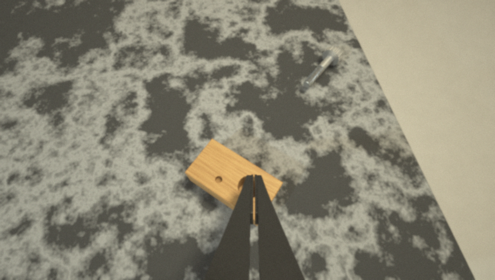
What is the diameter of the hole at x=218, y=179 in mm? 6 mm
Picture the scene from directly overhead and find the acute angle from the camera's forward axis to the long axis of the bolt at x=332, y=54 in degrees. 38°
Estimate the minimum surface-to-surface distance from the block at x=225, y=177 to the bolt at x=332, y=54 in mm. 102 mm
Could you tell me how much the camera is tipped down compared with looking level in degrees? 65°
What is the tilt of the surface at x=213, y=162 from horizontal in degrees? 0°
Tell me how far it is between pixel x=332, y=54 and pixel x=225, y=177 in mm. 169 mm
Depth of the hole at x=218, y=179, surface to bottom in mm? 5 mm
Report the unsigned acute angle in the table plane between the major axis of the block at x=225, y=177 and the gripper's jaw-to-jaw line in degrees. 33°
